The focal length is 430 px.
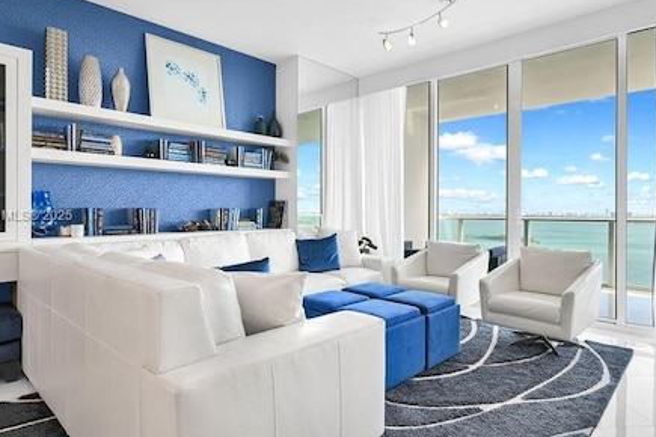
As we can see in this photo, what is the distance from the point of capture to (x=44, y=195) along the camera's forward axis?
355 centimetres

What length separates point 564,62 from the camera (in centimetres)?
427

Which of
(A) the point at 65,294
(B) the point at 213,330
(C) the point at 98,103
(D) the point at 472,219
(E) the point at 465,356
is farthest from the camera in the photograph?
(D) the point at 472,219

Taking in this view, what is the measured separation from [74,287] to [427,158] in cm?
417

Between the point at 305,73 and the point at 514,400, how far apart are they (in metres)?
4.31

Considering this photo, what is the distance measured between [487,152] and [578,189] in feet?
3.42

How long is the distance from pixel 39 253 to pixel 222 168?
6.97 feet

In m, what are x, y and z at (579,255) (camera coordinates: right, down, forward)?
(2.08, 0.30, 3.37)

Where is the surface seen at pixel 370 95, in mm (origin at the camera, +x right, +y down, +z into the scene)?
(578, -1627, 5604)

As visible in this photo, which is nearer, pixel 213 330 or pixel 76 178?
pixel 213 330

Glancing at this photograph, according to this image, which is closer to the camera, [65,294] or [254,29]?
[65,294]

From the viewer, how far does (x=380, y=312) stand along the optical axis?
2698 millimetres

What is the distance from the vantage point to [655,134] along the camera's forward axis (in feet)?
11.8

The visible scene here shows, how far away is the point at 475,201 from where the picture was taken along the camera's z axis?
5056 millimetres

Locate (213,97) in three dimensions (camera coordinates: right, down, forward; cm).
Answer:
(-119, -129, 462)

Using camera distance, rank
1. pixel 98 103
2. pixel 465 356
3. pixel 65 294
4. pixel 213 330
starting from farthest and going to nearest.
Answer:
pixel 98 103
pixel 465 356
pixel 65 294
pixel 213 330

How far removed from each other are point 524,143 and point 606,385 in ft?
8.17

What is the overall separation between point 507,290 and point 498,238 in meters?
1.25

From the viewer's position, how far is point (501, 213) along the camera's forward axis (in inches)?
179

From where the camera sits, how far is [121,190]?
13.4ft

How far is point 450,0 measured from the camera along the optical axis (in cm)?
347

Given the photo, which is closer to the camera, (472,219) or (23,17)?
(23,17)

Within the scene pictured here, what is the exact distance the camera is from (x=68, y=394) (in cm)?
210
